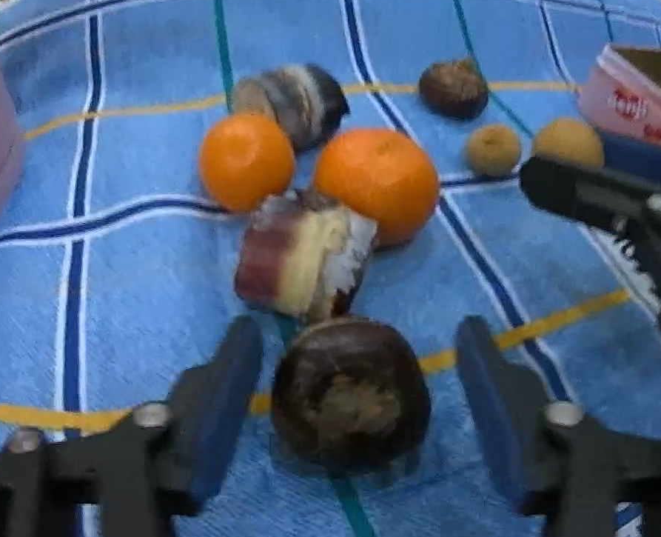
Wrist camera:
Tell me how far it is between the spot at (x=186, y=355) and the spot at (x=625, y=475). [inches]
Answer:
4.9in
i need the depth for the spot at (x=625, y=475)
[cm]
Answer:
6.4cm
